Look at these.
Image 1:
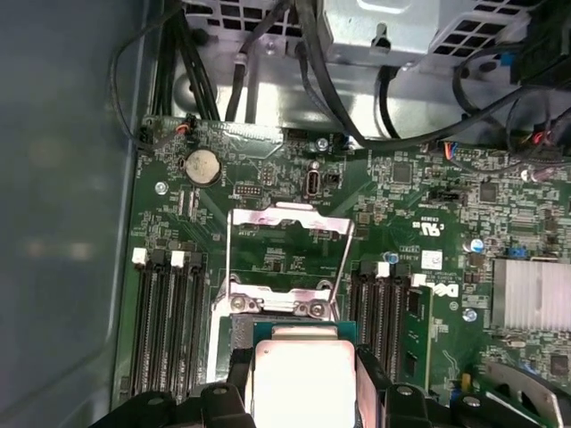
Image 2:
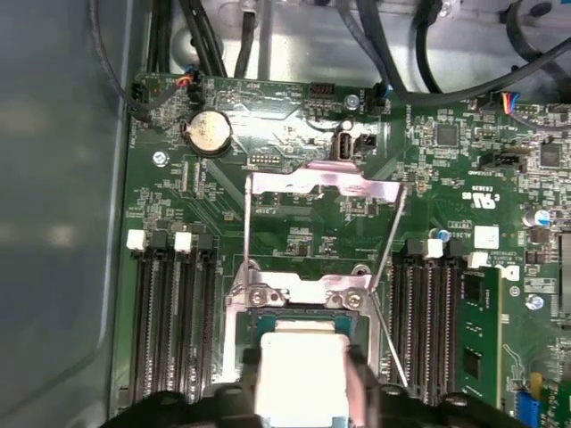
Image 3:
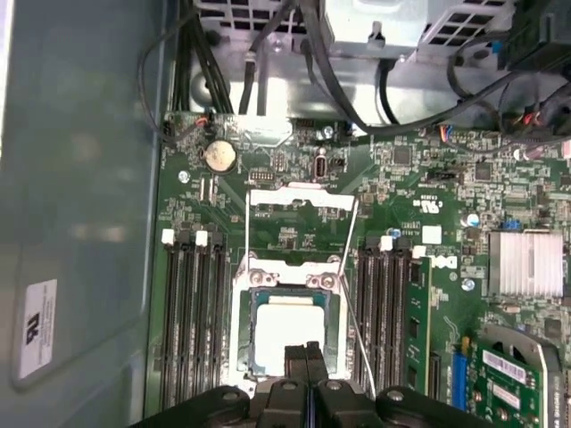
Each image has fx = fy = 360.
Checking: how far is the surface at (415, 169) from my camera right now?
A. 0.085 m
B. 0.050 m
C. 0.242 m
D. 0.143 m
C
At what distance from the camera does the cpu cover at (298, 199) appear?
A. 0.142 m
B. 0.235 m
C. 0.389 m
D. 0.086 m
B
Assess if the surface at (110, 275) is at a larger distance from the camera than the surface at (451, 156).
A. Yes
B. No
B
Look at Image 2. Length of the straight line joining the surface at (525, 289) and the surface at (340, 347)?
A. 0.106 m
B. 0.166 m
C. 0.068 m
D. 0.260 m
A
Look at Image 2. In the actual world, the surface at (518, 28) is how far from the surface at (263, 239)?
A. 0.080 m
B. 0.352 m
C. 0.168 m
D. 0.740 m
C
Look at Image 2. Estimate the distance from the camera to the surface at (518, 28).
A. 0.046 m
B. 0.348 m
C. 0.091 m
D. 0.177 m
D
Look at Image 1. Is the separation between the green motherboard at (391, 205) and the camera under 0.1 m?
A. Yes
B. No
B
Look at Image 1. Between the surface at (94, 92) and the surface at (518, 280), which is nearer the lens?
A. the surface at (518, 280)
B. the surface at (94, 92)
B
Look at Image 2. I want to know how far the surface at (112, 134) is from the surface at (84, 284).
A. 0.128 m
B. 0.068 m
B
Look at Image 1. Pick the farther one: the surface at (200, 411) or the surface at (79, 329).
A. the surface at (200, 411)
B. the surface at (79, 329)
B
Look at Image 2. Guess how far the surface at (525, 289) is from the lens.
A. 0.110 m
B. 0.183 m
B
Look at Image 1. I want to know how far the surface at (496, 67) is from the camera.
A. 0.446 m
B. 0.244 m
B
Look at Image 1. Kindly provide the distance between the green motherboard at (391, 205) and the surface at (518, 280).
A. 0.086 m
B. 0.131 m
A
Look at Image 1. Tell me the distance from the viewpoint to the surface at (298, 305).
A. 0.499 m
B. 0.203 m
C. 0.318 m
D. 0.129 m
B
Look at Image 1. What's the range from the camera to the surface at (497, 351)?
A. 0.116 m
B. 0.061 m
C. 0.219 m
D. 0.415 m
C
